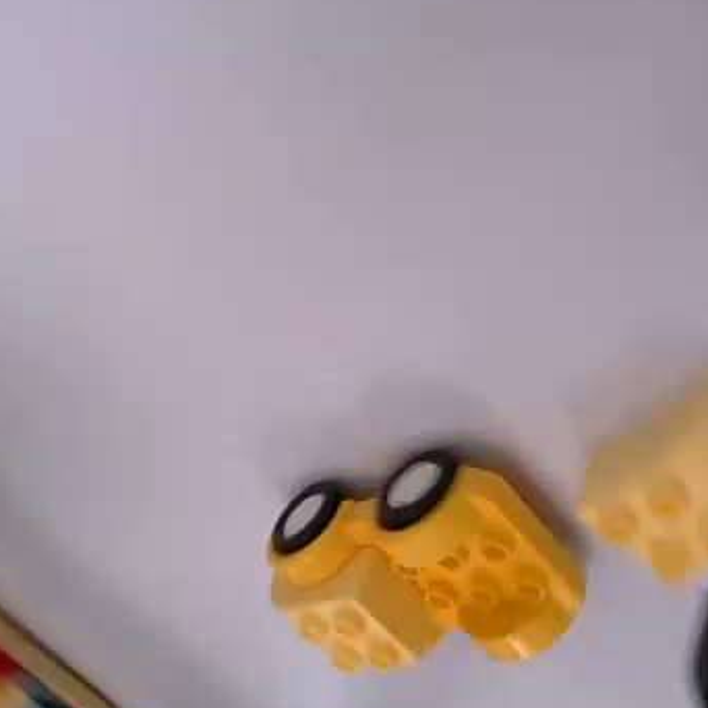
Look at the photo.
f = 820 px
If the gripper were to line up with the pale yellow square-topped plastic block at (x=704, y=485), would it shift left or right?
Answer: right
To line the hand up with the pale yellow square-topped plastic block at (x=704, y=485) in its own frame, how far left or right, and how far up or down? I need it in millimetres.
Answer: right by 84 and down by 34
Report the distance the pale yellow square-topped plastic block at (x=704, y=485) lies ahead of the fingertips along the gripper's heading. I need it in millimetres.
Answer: 79
